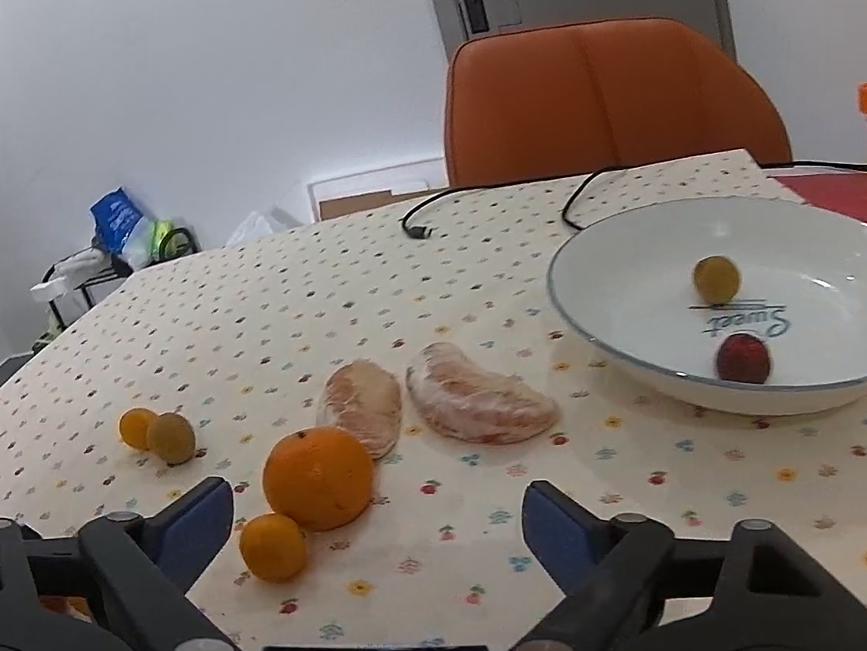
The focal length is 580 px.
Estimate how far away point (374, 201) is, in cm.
177.7
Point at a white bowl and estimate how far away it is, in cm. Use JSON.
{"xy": [844, 307], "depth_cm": 23.4}
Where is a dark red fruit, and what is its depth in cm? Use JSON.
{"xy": [740, 356], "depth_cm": 21.0}
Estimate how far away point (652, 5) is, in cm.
135.7
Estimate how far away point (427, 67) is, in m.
1.614
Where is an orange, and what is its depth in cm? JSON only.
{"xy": [318, 475], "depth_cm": 20.9}
